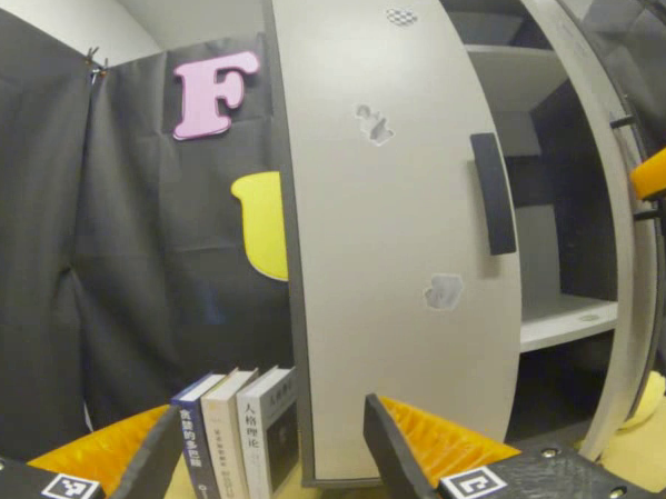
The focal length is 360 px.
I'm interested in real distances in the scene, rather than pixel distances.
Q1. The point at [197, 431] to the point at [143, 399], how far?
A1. 59.8 cm

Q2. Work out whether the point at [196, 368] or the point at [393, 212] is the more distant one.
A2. The point at [196, 368]

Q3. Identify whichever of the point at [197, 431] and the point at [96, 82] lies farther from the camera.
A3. The point at [96, 82]

